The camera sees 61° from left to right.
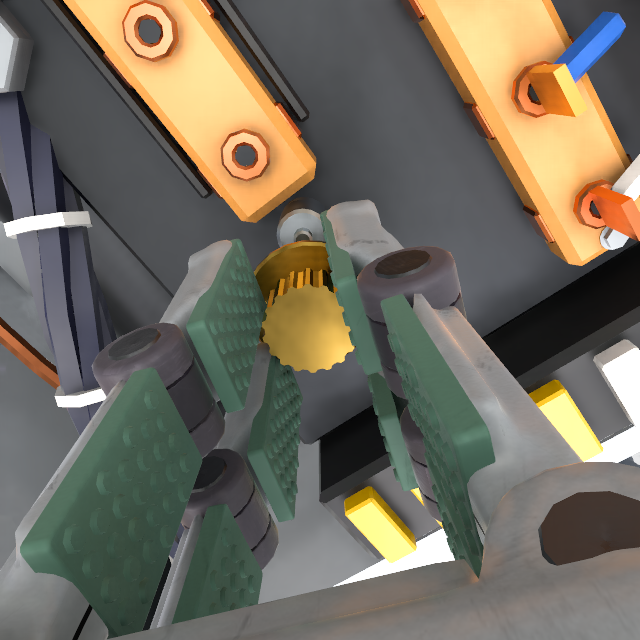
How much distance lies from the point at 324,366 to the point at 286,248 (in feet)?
0.10

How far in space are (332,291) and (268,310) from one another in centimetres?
1.6

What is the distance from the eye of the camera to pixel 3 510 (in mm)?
339

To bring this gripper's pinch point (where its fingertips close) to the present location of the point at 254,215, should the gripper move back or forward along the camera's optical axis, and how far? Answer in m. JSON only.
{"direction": "forward", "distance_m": 0.033}

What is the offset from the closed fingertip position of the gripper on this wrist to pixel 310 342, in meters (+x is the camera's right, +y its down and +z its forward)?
(0.000, 0.000, 0.007)

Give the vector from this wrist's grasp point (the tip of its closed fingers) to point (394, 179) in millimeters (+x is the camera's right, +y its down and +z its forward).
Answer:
(26, -51, 48)

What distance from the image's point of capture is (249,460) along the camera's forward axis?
10.9 cm

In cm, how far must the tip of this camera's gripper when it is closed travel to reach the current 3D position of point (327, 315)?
0.9

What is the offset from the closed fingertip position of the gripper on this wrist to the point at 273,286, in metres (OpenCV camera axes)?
(-0.010, -0.015, 0.017)

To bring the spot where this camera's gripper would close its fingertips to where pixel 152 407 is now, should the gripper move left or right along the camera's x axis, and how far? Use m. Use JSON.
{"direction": "left", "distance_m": 0.023}

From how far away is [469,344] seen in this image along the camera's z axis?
0.07 m

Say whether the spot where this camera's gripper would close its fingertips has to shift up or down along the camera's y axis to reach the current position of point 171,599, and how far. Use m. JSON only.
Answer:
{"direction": "down", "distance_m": 0.037}

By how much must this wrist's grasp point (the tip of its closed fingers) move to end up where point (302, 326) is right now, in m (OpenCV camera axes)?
(-0.002, -0.004, 0.005)

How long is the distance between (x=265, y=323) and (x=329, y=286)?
1.8 centimetres

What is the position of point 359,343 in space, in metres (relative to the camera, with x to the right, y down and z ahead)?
(0.007, 0.004, 0.097)

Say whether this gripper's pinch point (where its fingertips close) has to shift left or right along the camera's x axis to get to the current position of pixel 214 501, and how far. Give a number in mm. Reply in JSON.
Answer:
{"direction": "left", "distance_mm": 17}

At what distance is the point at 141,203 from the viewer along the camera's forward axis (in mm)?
179

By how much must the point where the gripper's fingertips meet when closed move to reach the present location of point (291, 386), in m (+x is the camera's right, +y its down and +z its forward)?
(-0.006, 0.012, 0.015)

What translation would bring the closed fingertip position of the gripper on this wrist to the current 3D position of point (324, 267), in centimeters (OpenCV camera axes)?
(0.3, -2.0, 1.5)

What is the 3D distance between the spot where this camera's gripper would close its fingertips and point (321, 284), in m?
0.01
